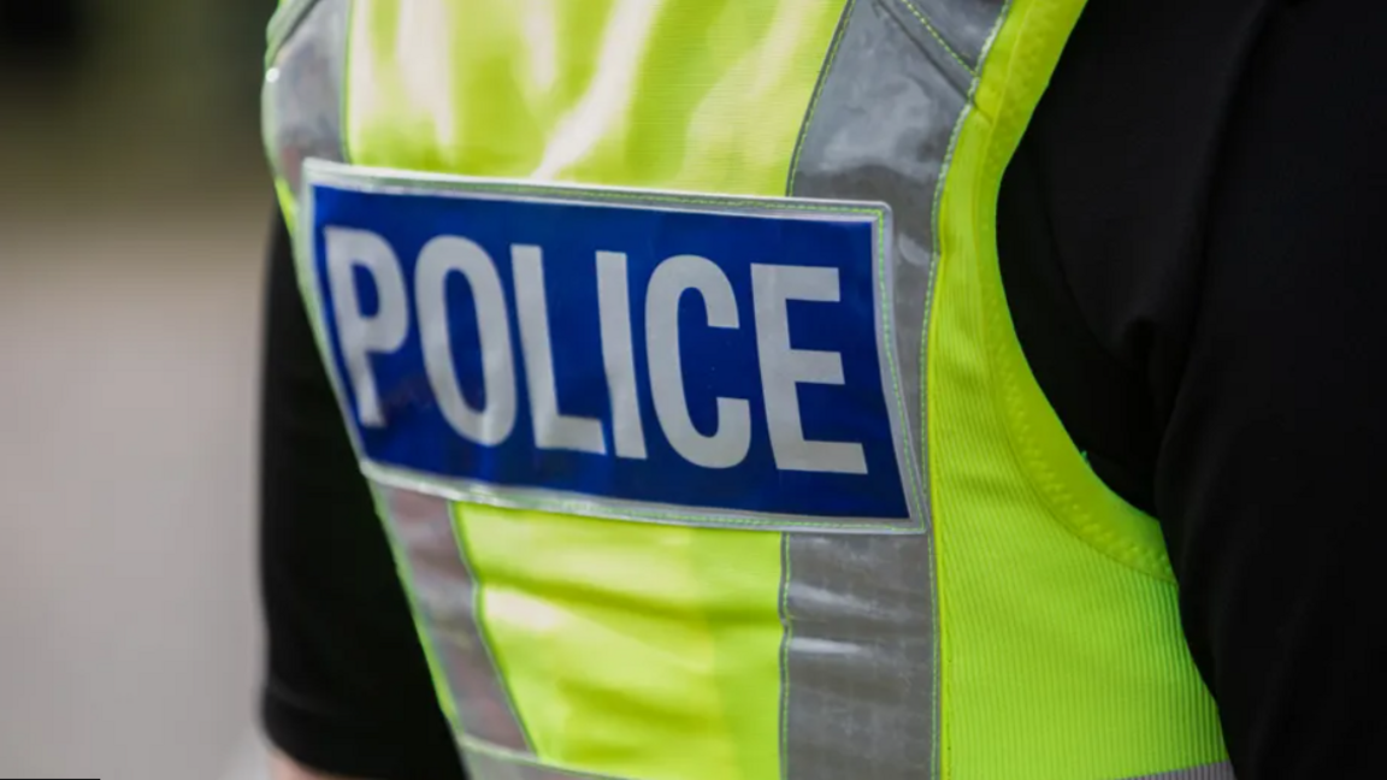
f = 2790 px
* **the blue police patch at column 614, row 350 distance from lens (inches):** 38.6
